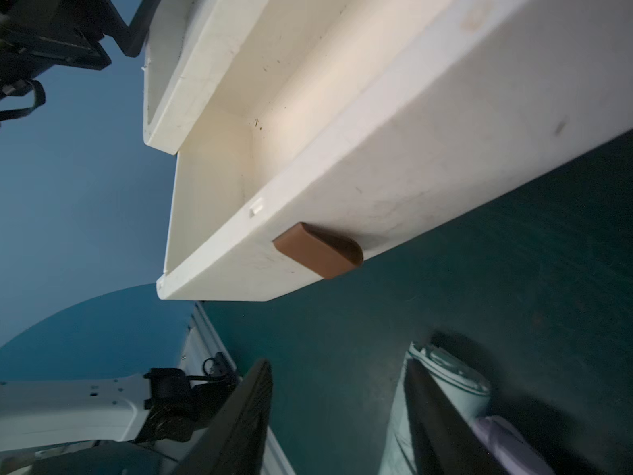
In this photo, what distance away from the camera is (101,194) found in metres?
0.61

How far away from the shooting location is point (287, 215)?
0.10 metres

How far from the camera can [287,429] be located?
0.40 meters

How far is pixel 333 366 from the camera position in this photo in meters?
0.35

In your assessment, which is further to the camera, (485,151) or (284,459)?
(284,459)

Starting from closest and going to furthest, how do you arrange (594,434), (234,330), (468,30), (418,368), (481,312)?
(468,30)
(418,368)
(594,434)
(481,312)
(234,330)

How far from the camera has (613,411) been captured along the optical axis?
16.7 centimetres

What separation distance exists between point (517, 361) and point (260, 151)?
0.27 metres

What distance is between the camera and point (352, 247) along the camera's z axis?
0.393 ft

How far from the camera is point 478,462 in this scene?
0.215 ft

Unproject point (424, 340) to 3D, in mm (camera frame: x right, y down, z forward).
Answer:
(109, 95, 269)

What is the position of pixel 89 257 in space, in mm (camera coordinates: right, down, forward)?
(-495, 38, 623)

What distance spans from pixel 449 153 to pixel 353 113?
0.098 ft

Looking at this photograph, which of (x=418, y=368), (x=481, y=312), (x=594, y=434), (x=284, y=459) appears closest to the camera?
(x=418, y=368)

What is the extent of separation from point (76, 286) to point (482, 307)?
0.77 meters

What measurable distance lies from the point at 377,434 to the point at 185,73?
0.35m

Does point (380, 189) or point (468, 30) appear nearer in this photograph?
point (468, 30)

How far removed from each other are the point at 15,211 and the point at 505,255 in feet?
2.62

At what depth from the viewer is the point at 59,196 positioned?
0.57m

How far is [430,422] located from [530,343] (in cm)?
18.5

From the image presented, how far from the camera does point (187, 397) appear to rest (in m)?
0.46

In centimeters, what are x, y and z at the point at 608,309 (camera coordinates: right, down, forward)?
(19.9, 4.6, 17.6)

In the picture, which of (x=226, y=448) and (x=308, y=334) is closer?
(x=226, y=448)
